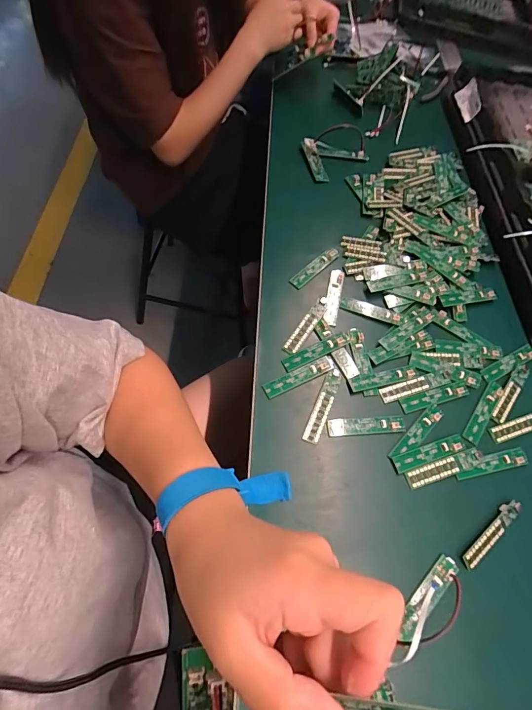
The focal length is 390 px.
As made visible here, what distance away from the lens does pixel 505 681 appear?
33.8 centimetres

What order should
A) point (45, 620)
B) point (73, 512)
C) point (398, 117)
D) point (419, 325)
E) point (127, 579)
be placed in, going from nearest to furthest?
point (45, 620), point (73, 512), point (127, 579), point (419, 325), point (398, 117)

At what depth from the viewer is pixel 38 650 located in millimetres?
215

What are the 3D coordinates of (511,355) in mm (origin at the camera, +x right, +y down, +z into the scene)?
(297, 0, 473)

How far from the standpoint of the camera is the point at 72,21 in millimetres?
508

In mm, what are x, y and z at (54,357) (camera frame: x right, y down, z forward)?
(-130, 1, 240)

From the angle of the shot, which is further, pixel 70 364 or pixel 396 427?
pixel 396 427

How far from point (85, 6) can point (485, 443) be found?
0.684 metres

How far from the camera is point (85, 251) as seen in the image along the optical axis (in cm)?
145.8

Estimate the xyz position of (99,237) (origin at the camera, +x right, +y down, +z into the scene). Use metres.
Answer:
(-0.618, -0.435, 1.444)

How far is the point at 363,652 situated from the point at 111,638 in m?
0.256

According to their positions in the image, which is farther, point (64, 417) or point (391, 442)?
point (391, 442)

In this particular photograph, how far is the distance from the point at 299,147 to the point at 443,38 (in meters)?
0.512

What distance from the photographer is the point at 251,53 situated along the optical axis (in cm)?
59.4

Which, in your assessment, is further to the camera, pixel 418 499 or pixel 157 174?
pixel 157 174

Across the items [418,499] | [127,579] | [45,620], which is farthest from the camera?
[418,499]

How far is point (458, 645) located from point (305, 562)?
1.023 feet

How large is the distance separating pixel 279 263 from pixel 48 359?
33.0 cm

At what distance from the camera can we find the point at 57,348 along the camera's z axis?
0.241 metres

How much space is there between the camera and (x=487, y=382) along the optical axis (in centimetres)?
45.3

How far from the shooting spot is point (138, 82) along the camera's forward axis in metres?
0.592

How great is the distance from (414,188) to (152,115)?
0.407 metres

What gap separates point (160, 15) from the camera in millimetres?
552
